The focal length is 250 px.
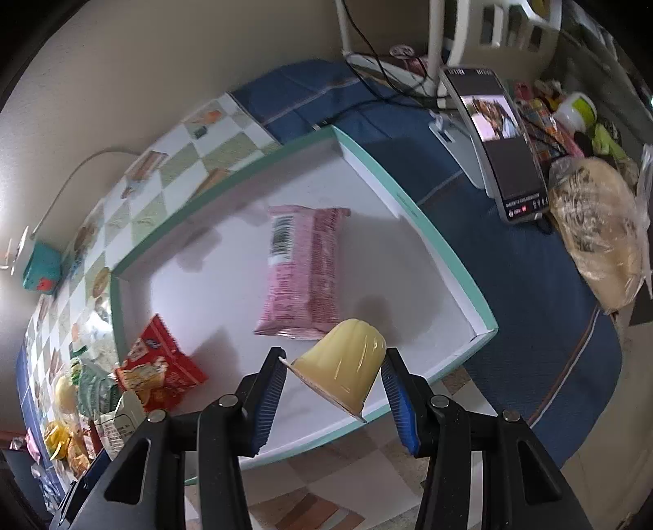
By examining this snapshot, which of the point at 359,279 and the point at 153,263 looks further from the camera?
the point at 153,263

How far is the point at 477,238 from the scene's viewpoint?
19.3 centimetres

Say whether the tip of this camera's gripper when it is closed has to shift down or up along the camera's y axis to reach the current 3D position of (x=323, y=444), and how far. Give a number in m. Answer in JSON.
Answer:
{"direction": "down", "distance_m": 0.062}

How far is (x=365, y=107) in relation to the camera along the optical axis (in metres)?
0.259

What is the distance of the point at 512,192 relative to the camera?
0.572 ft

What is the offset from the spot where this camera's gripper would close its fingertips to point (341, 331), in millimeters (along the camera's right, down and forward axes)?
(3, -17, -18)

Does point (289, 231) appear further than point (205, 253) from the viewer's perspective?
No

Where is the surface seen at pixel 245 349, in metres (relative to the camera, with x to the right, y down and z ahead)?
(-0.068, 0.050, 0.188)

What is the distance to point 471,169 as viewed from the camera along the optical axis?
0.209m

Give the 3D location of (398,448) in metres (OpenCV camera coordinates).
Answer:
(0.050, 0.120, 0.153)

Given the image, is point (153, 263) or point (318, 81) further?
point (318, 81)

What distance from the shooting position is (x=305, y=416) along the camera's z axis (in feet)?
0.552

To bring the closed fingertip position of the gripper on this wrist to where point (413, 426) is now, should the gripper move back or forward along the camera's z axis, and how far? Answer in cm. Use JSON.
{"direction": "back", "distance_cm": 6.4}

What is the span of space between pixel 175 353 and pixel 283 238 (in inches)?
4.96

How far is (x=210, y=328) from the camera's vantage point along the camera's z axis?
0.197 m

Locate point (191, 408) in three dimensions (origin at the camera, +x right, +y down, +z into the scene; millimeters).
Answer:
(-123, 107, 178)

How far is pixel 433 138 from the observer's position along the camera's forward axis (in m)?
0.233

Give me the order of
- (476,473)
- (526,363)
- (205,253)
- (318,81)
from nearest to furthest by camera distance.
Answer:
(476,473) < (526,363) < (205,253) < (318,81)

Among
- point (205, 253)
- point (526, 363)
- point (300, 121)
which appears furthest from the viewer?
point (300, 121)

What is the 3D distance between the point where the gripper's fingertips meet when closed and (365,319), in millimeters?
61

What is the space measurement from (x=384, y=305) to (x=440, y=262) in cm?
5.5

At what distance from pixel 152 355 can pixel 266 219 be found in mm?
158

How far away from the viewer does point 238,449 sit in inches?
2.28

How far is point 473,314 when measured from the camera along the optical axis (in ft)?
0.540

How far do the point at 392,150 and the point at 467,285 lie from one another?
0.540 feet

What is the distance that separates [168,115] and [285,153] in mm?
302

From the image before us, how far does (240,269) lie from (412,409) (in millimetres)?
183
